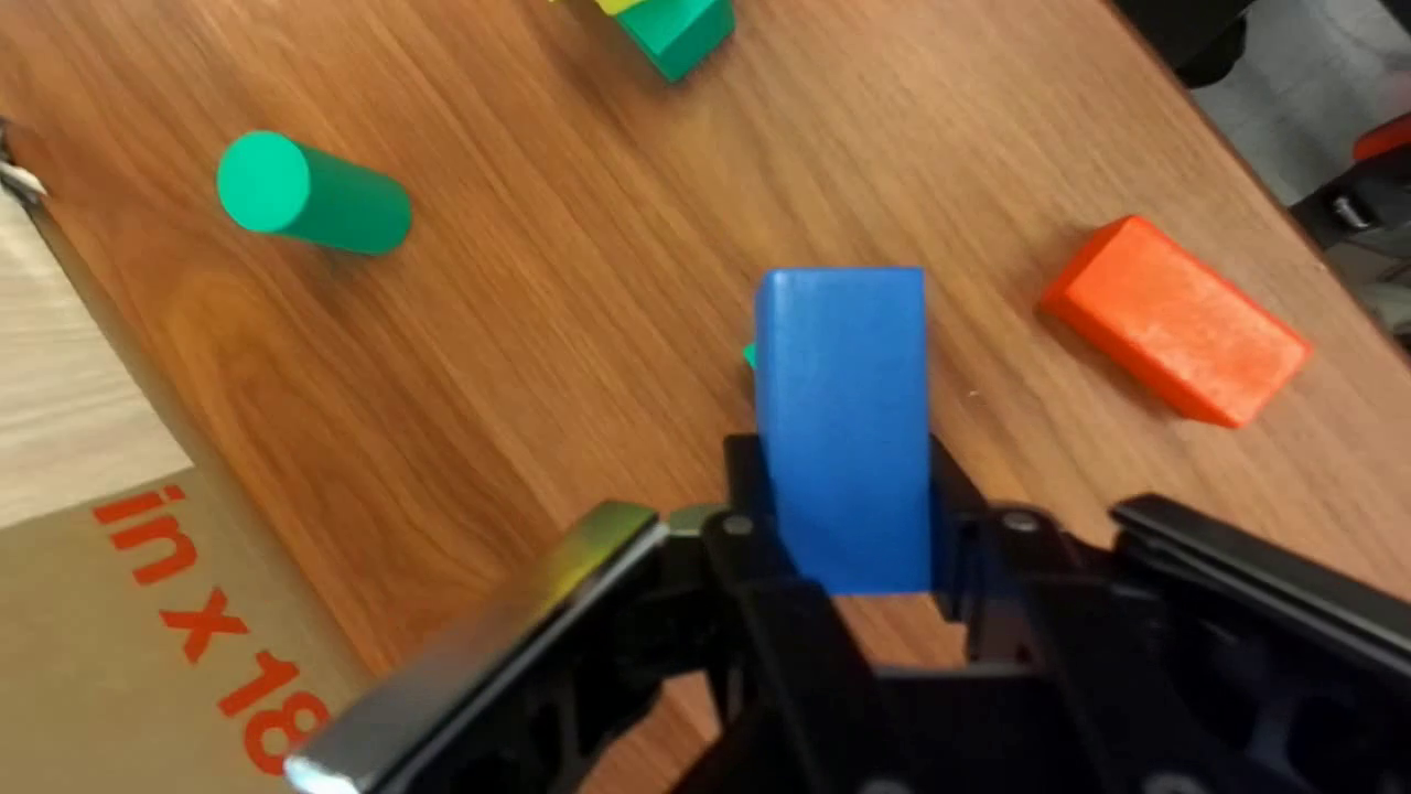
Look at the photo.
If I'm looking through this camera, how far away is the blue block located at (846, 387)? Tell me briefly.
=> Close to 15.5 centimeters.
Determine whether the blue block located at (846, 387) is narrower than 2 centimeters. (Y/N)
=> N
The blue block located at (846, 387) — real length? Tell me briefly.
=> Maybe 6.3 centimeters.
What's the camera's distance to the orange block located at (1184, 324)? Answer in a sentence.
=> The camera is 22.0 centimeters from the orange block located at (1184, 324).
